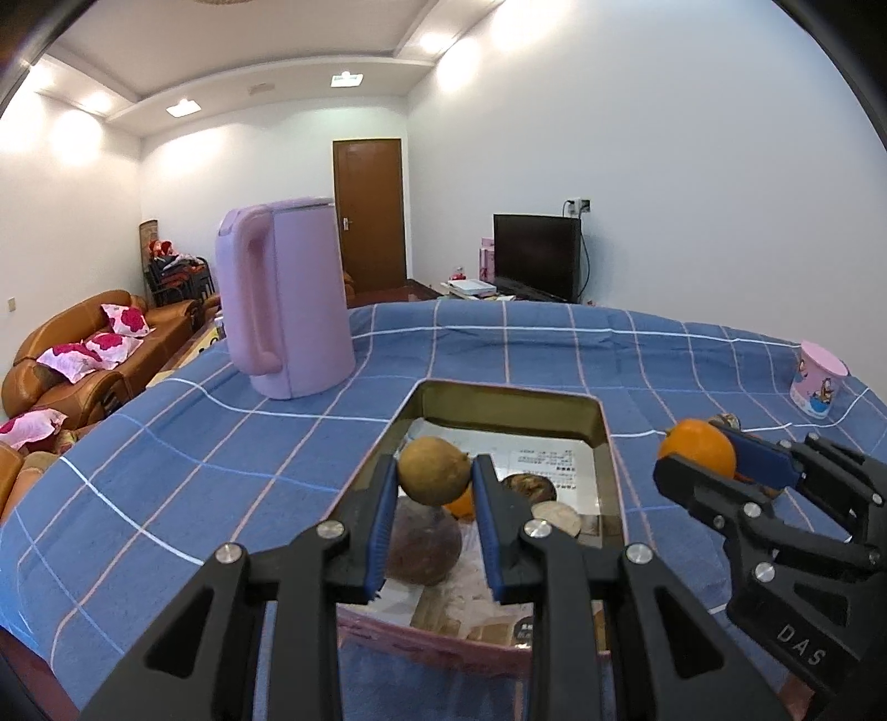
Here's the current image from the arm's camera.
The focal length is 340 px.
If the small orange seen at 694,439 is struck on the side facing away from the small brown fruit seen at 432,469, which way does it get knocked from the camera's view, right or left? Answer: left
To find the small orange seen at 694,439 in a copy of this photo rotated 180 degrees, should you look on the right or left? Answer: left
